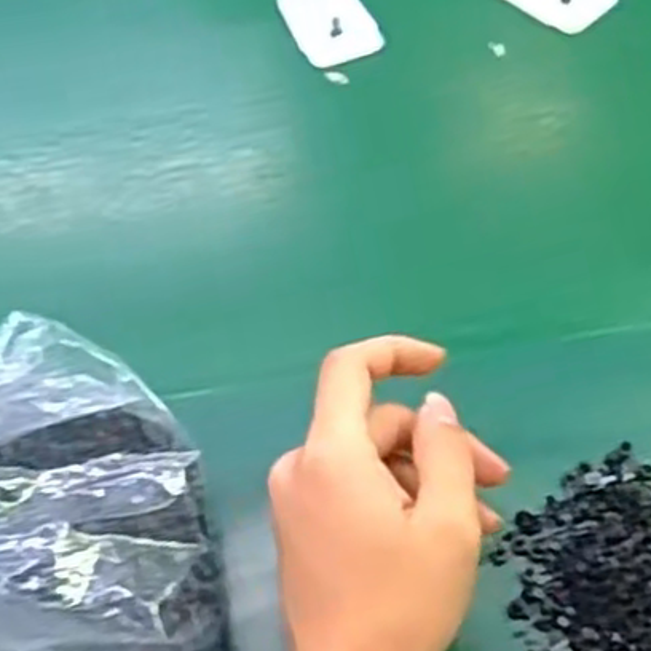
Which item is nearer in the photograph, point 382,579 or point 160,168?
point 382,579

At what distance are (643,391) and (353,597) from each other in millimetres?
296

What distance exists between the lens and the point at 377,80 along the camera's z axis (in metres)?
0.58

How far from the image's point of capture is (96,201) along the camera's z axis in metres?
0.54

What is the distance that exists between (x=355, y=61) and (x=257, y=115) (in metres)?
0.07

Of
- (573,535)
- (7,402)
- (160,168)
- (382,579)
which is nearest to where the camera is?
(382,579)

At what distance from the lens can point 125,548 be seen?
0.37 meters

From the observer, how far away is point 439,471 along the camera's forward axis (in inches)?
13.98

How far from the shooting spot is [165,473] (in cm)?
38.1

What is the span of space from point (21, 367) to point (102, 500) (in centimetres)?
5.8

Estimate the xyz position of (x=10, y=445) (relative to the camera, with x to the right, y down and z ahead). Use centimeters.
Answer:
(-11.7, 4.5, 37.4)

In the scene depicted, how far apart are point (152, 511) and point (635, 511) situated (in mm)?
190

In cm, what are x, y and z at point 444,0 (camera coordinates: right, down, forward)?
(7.0, -19.2, 60.9)

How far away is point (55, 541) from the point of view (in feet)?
1.18

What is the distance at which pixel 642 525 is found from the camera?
1.341ft

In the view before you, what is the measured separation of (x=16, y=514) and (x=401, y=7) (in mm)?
385

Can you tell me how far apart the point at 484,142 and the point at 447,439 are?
274 mm

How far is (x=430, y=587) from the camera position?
335 millimetres

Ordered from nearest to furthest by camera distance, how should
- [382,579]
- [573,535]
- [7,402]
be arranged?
1. [382,579]
2. [7,402]
3. [573,535]

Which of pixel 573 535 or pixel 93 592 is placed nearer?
pixel 93 592

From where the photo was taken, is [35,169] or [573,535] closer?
[573,535]

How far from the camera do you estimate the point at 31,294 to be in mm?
530

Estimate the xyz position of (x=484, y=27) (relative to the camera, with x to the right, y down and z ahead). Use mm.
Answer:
(91, -171, 594)
